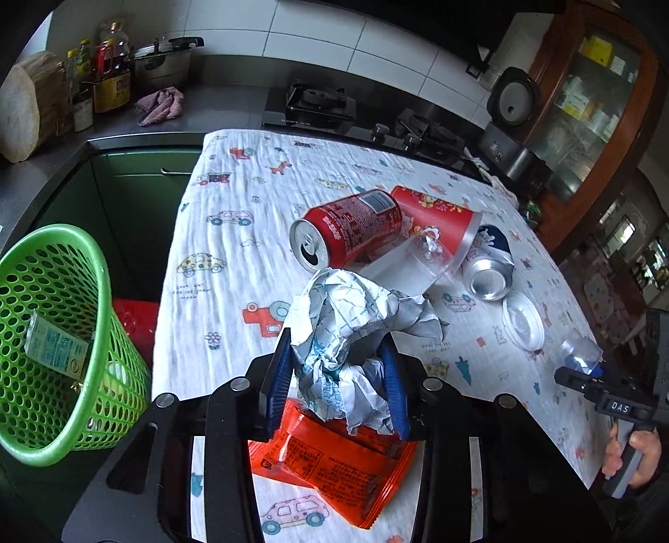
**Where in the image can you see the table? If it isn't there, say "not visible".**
(234, 251)

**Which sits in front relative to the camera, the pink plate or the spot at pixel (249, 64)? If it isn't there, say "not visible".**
not visible

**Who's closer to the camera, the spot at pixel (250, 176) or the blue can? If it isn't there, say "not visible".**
blue can

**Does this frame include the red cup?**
Yes.

